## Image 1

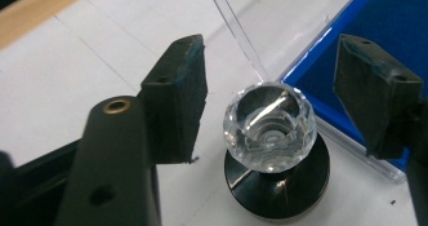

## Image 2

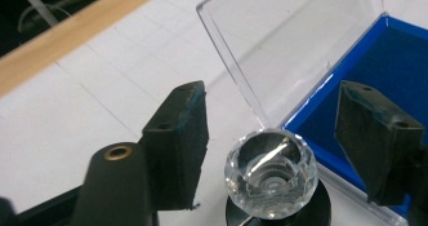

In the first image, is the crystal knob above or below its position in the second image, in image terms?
Above.
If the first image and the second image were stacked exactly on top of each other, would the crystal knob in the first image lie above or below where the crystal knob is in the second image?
Above.
